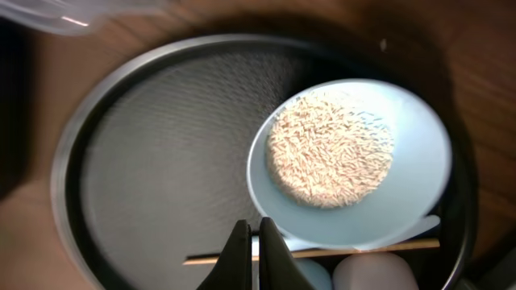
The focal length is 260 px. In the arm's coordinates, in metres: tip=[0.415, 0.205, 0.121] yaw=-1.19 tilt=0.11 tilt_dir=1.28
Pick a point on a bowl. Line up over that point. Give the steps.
Bowl: at (368, 222)
Going straight down, the gripper lands at: (269, 139)
Offset right in the picture ≈ 0.078 m
Offset up in the picture ≈ -0.061 m
Picture right, in the arm's axes = (cos(yaw), sin(yaw)) = (cos(-1.19), sin(-1.19)) = (0.372, -0.928)
Picture up, in the arm's axes = (-sin(yaw), cos(yaw)) = (0.928, 0.372)
Move = offset right × picture right + offset up × picture up = 0.078 × (0.372, -0.928) + (-0.061) × (0.928, 0.372) = (-0.028, -0.095) m
Goal = tip + move = (0.415, 0.205) + (-0.028, -0.095) = (0.387, 0.110) m
Distance to move = √((-0.028)² + (-0.095)²) = 0.099 m
Already lined up (within 0.02 m)? 0.099 ≥ 0.02, so no
